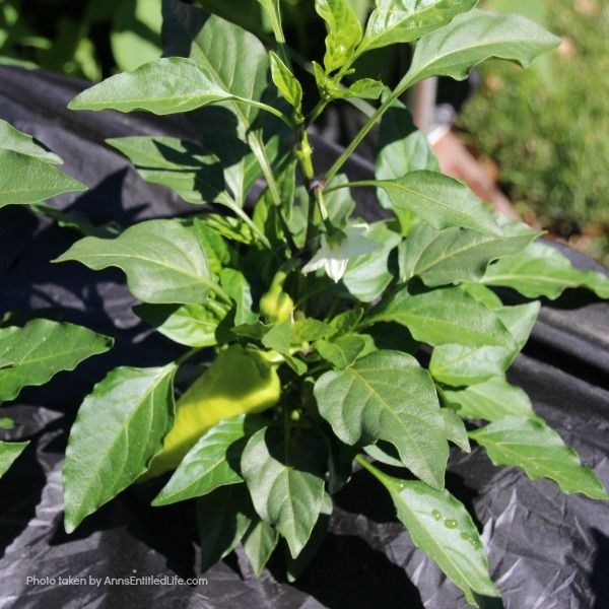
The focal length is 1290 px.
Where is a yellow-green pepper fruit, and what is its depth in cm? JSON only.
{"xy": [218, 401], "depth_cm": 61.5}
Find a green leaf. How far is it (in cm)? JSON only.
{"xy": [157, 89], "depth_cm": 53.9}
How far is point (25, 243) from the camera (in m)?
0.76
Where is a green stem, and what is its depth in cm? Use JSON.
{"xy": [366, 129], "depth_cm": 56.0}
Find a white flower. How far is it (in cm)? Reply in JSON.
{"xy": [341, 251], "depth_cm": 57.1}
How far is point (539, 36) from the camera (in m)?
0.58
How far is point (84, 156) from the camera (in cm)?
79.9
